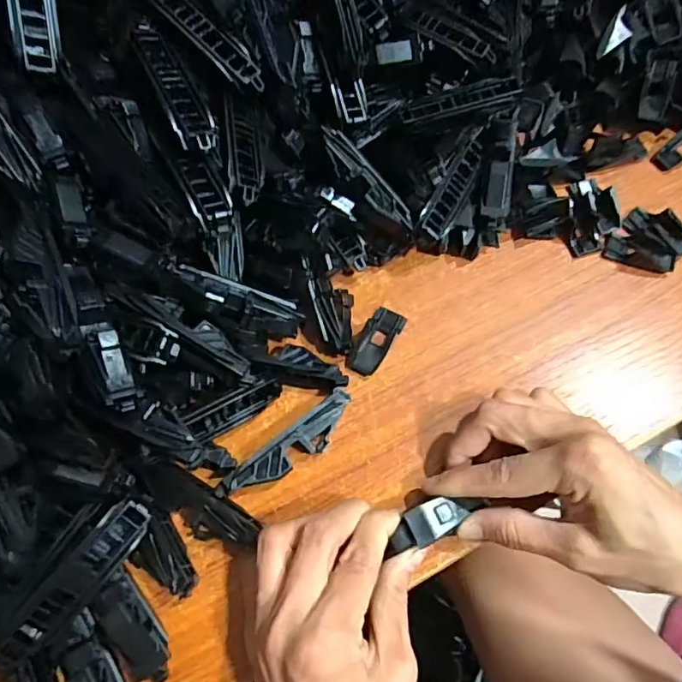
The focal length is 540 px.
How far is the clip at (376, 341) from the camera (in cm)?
31.0
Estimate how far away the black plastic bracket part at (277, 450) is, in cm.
27.9
